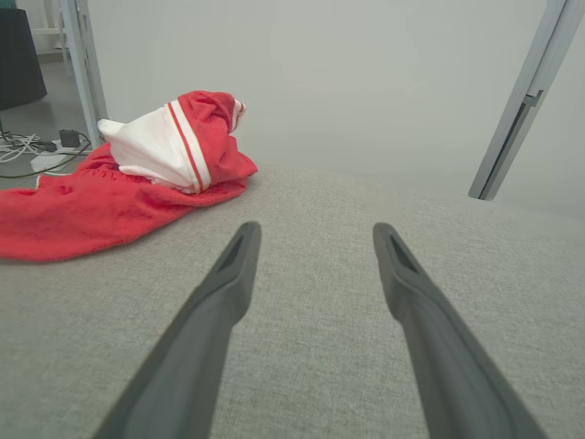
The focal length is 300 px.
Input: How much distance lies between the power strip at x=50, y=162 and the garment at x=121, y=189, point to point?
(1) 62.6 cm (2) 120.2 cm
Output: 2
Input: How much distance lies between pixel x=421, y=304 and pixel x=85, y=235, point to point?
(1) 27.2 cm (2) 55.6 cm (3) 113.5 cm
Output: 1
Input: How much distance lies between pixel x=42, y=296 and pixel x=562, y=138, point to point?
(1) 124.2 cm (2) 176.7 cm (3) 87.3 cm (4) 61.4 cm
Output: 3
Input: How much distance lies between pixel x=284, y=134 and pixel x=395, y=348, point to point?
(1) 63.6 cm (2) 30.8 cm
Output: 1
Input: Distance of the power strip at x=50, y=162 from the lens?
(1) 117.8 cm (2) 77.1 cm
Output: 1
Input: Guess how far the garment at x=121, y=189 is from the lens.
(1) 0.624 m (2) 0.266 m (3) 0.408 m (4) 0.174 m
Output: 2
